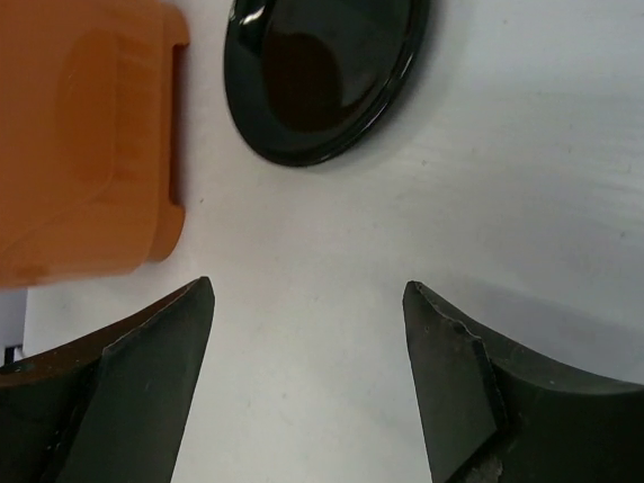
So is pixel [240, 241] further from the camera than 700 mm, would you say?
No.
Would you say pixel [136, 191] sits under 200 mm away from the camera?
No.
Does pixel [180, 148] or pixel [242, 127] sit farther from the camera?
Pixel [180, 148].
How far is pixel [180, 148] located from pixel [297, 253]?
161 mm.
